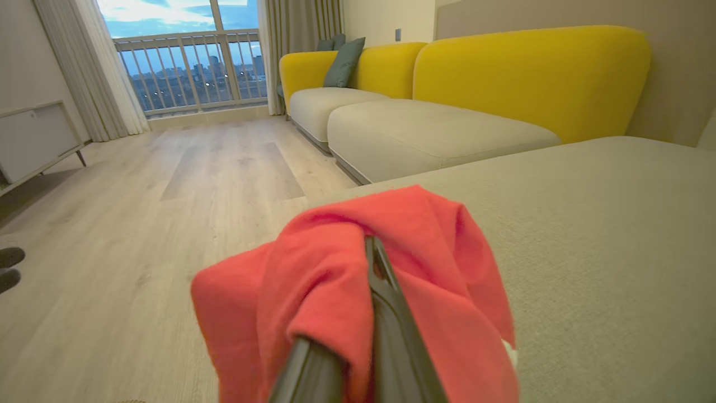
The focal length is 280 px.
Tell me how far into the scene the spot at (x=487, y=101) sits, measured from the camera. Use a full sentence. -> The spot at (x=487, y=101) appears at a camera distance of 1.36 m.
Range to the spot at (x=470, y=59)? Use a full sentence. -> The estimated depth of the spot at (x=470, y=59) from the camera is 1.41 m.
Distance of the spot at (x=392, y=106) from the lens? Use a full sentence. -> The spot at (x=392, y=106) has a depth from the camera of 1.43 m.
Which is farther out, the spot at (x=255, y=184) or the spot at (x=93, y=245)? Use a full sentence. -> Of the pair the spot at (x=255, y=184) and the spot at (x=93, y=245), the one farther out is the spot at (x=255, y=184).
How far is the spot at (x=473, y=107) from where the picture was taken? Use a full sentence. -> In this image, the depth of the spot at (x=473, y=107) is roughly 1.44 m.
Distance, the spot at (x=392, y=106) to the spot at (x=93, y=245)? Use a full sentence. -> The direct distance between the spot at (x=392, y=106) and the spot at (x=93, y=245) works out to 1.50 m.
Let me know the depth of the spot at (x=67, y=171). Use a full sentence. -> From where the picture was taken, the spot at (x=67, y=171) is about 2.11 m away.
